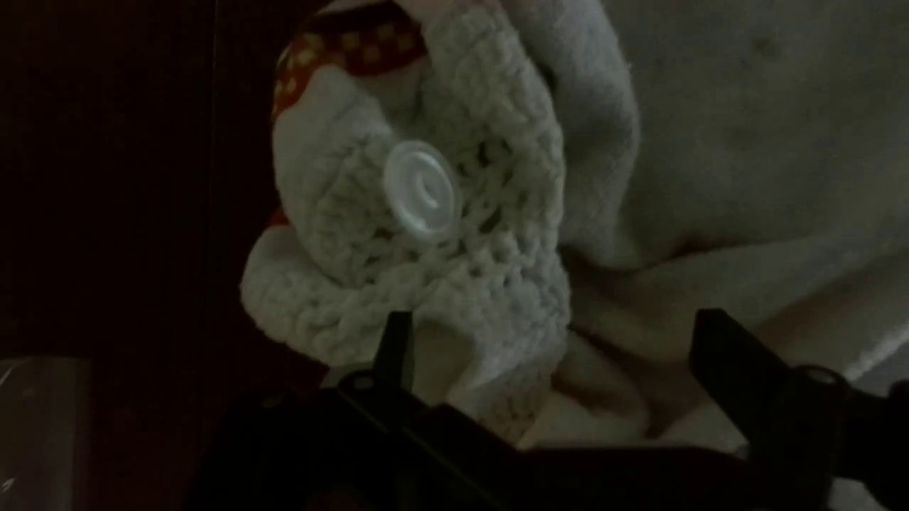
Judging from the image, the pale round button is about 3.3 cm long.
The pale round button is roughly 2.3 cm across.
